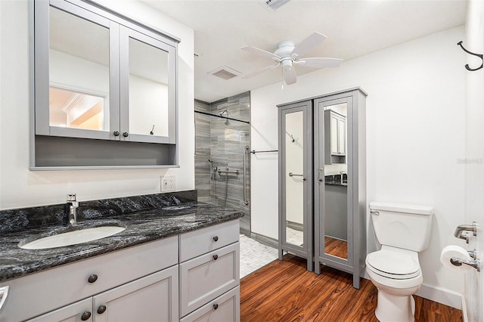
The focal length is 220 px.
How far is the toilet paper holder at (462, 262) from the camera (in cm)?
94.8
